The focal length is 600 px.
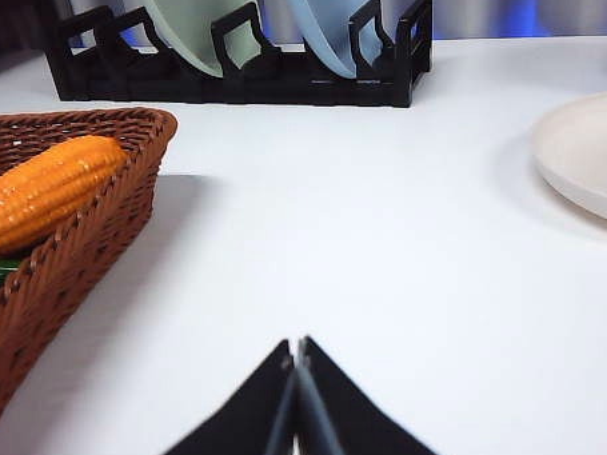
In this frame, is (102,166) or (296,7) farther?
(296,7)

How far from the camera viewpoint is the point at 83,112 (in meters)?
0.42

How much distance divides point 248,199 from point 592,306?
23.0 cm

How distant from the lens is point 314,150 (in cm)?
48.5

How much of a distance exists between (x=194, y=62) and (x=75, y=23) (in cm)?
17.4

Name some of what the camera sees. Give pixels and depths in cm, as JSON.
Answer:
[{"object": "corn", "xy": [31, 196], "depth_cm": 33.6}, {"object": "basket", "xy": [62, 267], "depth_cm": 27.1}]

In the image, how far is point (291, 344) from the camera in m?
0.28

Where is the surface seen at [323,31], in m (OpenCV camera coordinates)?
(0.017, -0.171, 0.528)

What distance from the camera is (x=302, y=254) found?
35.5cm

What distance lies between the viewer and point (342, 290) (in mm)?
321

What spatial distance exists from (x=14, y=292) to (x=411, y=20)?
0.41 m

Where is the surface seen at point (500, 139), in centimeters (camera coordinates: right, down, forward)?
(15.2, -6.8, 46.6)

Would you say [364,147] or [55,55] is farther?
[55,55]

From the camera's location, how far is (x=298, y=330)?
11.65 inches

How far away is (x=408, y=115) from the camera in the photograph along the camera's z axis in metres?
0.53

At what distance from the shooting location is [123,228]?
36.1 centimetres

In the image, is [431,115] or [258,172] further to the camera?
[431,115]
